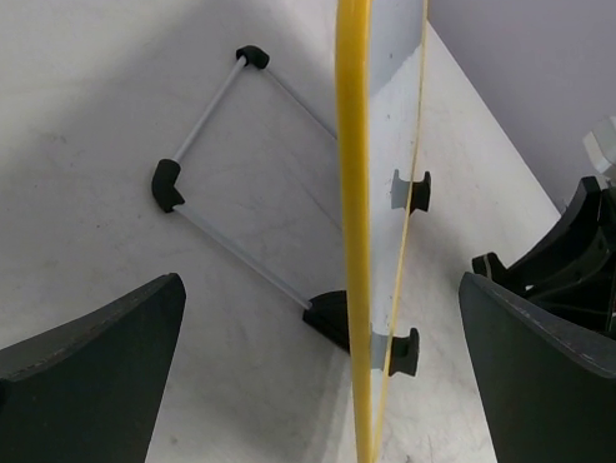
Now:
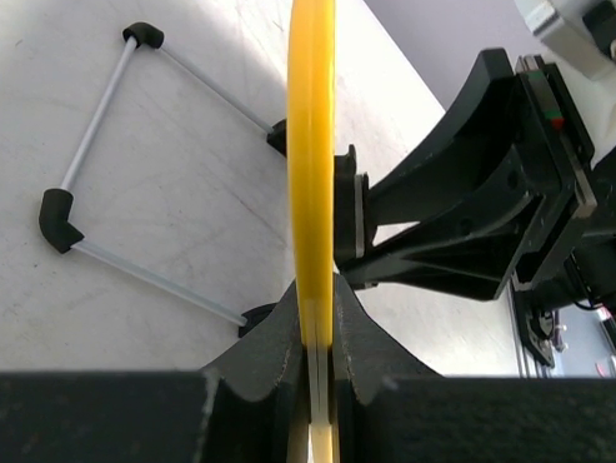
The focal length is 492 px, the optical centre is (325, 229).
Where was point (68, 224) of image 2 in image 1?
[174, 189]
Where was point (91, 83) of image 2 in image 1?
[200, 83]
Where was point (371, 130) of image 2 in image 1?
[444, 162]
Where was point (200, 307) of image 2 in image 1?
[269, 281]
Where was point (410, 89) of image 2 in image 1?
[487, 132]
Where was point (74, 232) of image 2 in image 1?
[177, 196]
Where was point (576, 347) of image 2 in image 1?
out of view
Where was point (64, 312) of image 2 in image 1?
[157, 258]
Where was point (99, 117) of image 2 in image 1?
[203, 110]
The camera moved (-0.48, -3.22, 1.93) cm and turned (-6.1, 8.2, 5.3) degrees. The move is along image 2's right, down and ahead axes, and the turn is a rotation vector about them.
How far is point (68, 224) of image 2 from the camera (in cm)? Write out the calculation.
In image 1: (174, 189)
Lens distortion: small
Without the rotation = (174, 189) rotated by (6.1, -8.2, -5.3) degrees = (84, 150)
Shift in y = 150 − 224 = -74 px
Pixels from centre = 150 − 229 = -79 px
Depth = (focal length × move down − pixels from centre × move ahead) ÷ shift = (492 × (-3.22) − (-79) × 1.93) ÷ (-74) = (-1584.24 − (-152.47)) ÷ (-74) = -1431.77 ÷ (-74) = 19.3 cm
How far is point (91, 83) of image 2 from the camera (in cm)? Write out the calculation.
In image 1: (200, 83)
Lens distortion: small
Without the rotation = (200, 83) rotated by (6.1, -8.2, -5.3) degrees = (98, 31)
Shift in y = 31 − 83 = -52 px
Pixels from centre = 31 − 229 = -198 px
Depth = (focal length × move down − pixels from centre × move ahead) ÷ shift = (492 × (-3.22) − (-198) × 1.93) ÷ (-52) = (-1584.24 − (-382.14)) ÷ (-52) = -1202.1 ÷ (-52) = 23.1 cm
